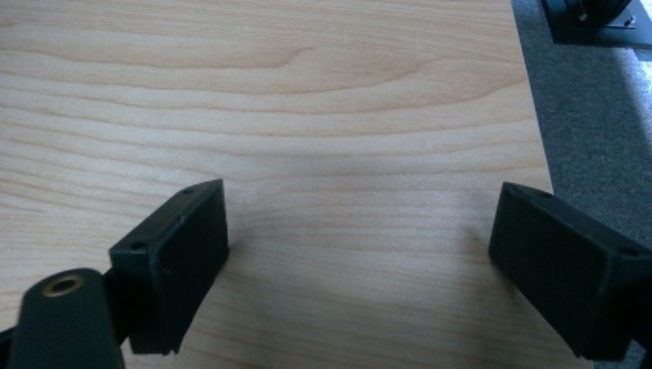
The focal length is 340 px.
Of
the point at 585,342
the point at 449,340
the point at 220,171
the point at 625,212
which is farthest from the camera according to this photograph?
the point at 625,212

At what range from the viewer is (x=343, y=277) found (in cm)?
9.9

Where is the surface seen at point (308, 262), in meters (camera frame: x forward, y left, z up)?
(0.101, 0.005, -0.023)

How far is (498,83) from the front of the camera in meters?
0.133

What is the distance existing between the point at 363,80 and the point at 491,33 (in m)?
0.064

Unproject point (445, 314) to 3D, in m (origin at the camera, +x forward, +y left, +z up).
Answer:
(0.094, -0.034, -0.037)

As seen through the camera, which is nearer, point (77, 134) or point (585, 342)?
point (585, 342)

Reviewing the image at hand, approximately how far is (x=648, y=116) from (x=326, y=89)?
1161 mm

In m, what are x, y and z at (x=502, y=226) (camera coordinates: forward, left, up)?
(0.085, -0.045, -0.011)

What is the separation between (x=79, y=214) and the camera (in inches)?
4.24

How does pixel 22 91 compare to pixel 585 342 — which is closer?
pixel 585 342

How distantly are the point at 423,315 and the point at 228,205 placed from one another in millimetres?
68

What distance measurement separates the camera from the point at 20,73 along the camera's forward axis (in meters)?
0.137

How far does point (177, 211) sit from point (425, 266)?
70 mm

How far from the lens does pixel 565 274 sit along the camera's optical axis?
6.8cm

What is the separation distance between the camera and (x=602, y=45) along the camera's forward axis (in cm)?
100.9

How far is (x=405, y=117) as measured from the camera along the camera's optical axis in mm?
125

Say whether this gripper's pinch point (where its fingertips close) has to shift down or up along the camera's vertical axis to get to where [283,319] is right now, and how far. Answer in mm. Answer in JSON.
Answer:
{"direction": "down", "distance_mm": 31}

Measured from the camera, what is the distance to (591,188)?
0.792 m

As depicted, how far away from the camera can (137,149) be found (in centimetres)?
11.9

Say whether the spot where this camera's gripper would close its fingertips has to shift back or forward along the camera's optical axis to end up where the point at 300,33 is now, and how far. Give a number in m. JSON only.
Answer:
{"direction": "forward", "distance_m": 0.035}

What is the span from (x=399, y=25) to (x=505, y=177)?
0.083 metres

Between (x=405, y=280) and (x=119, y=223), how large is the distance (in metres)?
0.091

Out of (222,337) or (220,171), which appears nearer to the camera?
(222,337)

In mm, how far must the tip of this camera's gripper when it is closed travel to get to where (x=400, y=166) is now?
21

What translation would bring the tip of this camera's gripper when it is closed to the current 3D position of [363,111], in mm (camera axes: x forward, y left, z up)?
(14, -6, 34)

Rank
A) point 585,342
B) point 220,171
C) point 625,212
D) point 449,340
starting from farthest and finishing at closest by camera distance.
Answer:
1. point 625,212
2. point 220,171
3. point 449,340
4. point 585,342
